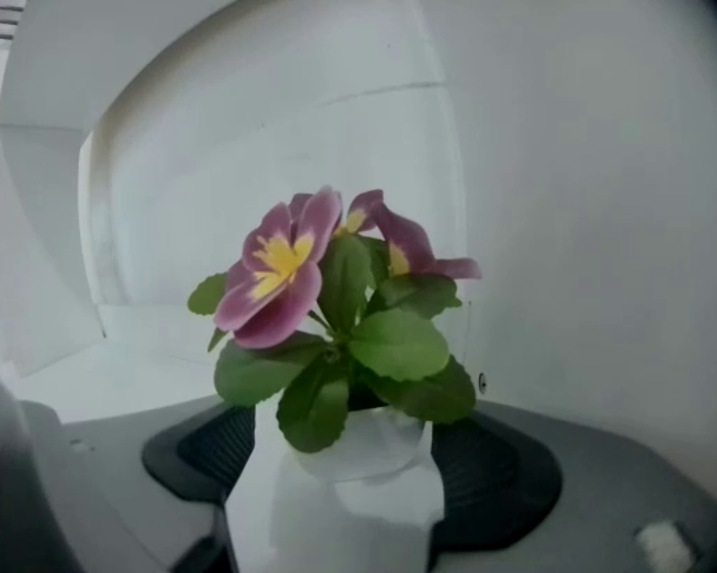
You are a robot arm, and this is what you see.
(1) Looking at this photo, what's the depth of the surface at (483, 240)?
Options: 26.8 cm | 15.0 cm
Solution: 15.0 cm
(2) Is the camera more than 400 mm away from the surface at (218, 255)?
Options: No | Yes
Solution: No
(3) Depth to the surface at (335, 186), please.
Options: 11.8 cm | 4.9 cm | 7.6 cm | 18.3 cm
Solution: 18.3 cm
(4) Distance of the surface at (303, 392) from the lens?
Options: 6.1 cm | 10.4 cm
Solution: 6.1 cm
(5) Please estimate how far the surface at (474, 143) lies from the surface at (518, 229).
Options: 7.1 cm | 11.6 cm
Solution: 7.1 cm
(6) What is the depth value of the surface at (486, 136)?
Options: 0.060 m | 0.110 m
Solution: 0.110 m
